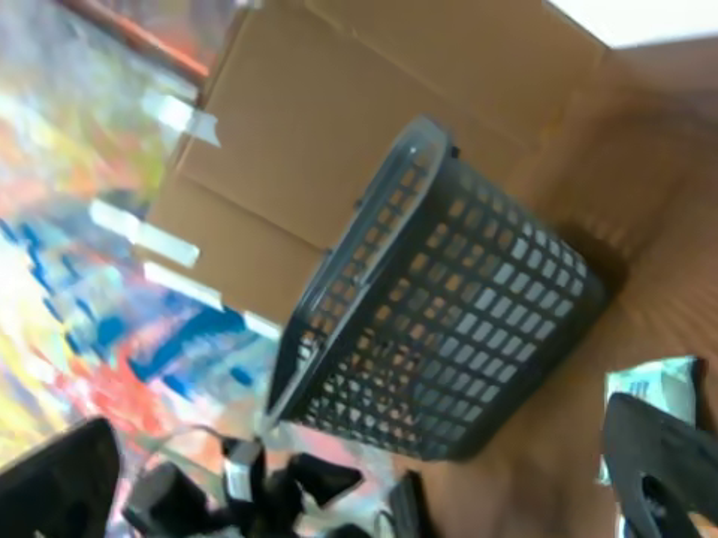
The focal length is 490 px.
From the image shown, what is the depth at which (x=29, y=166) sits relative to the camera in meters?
0.941

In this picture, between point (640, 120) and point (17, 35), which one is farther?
point (17, 35)

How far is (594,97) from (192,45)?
2.387 ft

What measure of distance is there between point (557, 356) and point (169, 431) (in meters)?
0.955

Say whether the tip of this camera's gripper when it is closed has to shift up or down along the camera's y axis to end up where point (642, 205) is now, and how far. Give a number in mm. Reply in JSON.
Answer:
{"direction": "up", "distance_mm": 113}

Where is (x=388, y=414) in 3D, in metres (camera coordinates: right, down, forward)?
(0.036, 0.183, 0.611)

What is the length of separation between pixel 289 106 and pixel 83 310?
63.4 cm

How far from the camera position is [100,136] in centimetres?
93.0

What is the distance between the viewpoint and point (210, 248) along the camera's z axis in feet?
3.288

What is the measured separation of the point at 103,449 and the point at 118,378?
1165mm

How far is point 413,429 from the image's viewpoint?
626 millimetres

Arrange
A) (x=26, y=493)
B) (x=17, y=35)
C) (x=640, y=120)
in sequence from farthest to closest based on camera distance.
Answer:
(x=17, y=35) > (x=640, y=120) > (x=26, y=493)

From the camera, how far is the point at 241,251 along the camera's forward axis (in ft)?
3.305

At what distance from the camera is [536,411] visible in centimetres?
59.4

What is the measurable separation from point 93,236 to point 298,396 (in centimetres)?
67.7

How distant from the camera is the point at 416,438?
2.089 feet

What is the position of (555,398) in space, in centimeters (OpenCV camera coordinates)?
(23.1, 15.2, 57.6)

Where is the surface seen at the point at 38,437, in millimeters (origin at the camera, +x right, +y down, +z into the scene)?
(-787, 413, 1159)

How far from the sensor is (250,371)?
44.03 inches

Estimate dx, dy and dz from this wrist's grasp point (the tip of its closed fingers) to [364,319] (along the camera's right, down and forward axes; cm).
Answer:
(0.8, 2.1, 44.2)

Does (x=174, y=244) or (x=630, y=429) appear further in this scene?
(x=174, y=244)

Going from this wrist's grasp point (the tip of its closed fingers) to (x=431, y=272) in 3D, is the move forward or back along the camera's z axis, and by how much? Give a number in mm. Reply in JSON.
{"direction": "forward", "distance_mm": 431}

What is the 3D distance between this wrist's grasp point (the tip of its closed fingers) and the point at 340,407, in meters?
0.525

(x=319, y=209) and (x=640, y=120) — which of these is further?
(x=319, y=209)

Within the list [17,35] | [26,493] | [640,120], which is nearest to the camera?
[26,493]

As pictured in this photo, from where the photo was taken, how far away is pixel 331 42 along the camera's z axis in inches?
34.75

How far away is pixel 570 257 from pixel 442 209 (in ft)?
0.601
